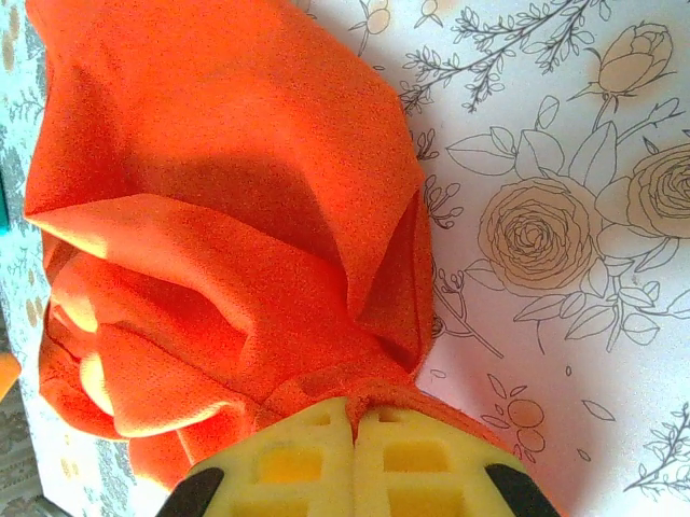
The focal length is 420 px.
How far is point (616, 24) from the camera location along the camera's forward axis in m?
0.120

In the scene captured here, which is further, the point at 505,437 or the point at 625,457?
the point at 505,437

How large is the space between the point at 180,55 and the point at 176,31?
12 mm

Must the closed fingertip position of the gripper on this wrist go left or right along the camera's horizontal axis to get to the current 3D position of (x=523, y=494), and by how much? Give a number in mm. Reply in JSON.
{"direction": "right", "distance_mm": 22}

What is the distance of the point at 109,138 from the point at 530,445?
0.808ft

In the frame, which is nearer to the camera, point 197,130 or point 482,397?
point 482,397

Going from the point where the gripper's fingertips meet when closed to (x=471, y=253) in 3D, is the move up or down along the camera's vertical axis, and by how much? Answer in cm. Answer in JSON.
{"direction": "up", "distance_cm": 3.7}

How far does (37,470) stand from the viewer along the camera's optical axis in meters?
0.687

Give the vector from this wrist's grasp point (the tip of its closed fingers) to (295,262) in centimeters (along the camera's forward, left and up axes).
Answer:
(5.9, 2.0, 3.4)

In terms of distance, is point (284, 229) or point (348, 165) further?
point (284, 229)

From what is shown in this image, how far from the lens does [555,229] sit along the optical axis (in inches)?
5.40

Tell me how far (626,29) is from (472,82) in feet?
0.150

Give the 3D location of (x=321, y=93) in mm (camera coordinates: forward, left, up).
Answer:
(157, 10, 62)

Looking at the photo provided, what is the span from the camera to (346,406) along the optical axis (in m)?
0.084

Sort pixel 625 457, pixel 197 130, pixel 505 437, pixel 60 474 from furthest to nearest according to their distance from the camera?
pixel 60 474, pixel 197 130, pixel 505 437, pixel 625 457

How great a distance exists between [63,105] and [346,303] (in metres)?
0.185

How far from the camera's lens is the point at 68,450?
0.517 m

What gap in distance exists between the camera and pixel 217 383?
0.367 feet

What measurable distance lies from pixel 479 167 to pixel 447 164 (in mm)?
12

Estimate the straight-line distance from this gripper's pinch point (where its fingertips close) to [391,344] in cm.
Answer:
5.6

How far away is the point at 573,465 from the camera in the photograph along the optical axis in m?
0.145

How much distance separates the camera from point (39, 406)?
56.9cm

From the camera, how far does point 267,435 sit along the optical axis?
0.073 m

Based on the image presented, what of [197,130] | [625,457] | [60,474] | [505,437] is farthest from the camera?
[60,474]

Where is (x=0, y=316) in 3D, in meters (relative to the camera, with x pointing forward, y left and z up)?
(0.623, 0.521, -0.087)

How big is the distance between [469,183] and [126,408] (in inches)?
5.34

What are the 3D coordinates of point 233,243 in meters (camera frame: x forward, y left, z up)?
(0.150, 0.041, 0.005)
